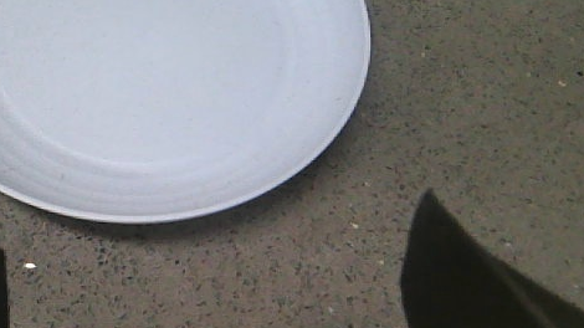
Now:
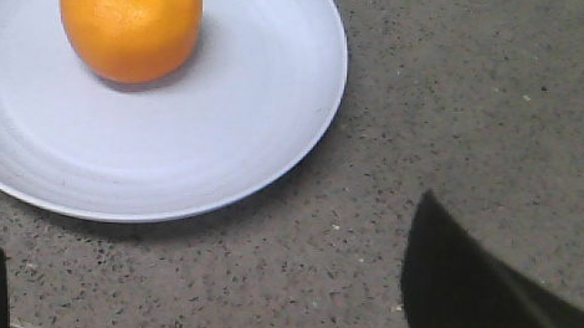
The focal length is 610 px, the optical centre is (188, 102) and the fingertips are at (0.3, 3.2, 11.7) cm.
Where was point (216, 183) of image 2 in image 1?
[227, 178]
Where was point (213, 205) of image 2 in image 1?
[223, 205]
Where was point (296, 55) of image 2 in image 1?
[314, 37]
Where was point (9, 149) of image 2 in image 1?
[4, 139]
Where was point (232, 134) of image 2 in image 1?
[244, 124]
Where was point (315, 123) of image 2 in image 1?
[334, 113]
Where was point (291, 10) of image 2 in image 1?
out of view
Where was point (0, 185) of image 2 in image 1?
out of view
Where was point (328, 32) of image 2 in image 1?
[349, 13]
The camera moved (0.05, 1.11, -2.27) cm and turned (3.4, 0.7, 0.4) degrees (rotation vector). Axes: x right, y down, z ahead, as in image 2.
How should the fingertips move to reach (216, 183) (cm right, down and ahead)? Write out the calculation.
In image 1: (227, 178)
Lens distortion: small
With the camera's turn undone = (227, 178) rotated by (-3.4, -0.7, -0.4) degrees = (221, 215)
Parallax in y = 215 - 183 = 32 px
Pixels from centre = 215 - 102 = 113 px
Depth = (focal length × move down - pixels from centre × move ahead) / parallax = (610 × 1.11 - 113 × (-2.27)) / 32 = (677.1 - (-256.51)) / 32 = 933.61 / 32 = 29.2 cm
Right of the camera = (x - centre x) × depth / focal length = (216 - 188) × 29.2 / 610 = 1.3 cm
Down from the camera = (y - centre y) × depth / focal length = (183 - 102) × 29.2 / 610 = 3.9 cm
Offset = (right, down, depth) - fingertips = (1.3, 3.9, 29.2) - (0.3, 3.2, 11.7) = (1.0, 0.7, 17.5) cm
Between the fingers? no
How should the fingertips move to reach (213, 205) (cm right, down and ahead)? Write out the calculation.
In image 1: (223, 205)
Lens distortion: small
With the camera's turn undone = (223, 205) rotated by (-3.4, -0.7, -0.4) degrees = (217, 242)
Parallax in y = 242 - 205 = 37 px
Pixels from centre = 242 - 102 = 140 px
Depth = (focal length × move down - pixels from centre × move ahead) / parallax = (610 × 1.11 - 140 × (-2.27)) / 37 = (677.1 - (-317.8)) / 37 = 994.9 / 37 = 26.9 cm
Right of the camera = (x - centre x) × depth / focal length = (213 - 188) × 26.9 / 610 = 1.1 cm
Down from the camera = (y - centre y) × depth / focal length = (205 - 102) × 26.9 / 610 = 4.5 cm
Offset = (right, down, depth) - fingertips = (1.1, 4.5, 26.9) - (0.3, 3.2, 11.7) = (0.8, 1.3, 15.2) cm
Between the fingers? no
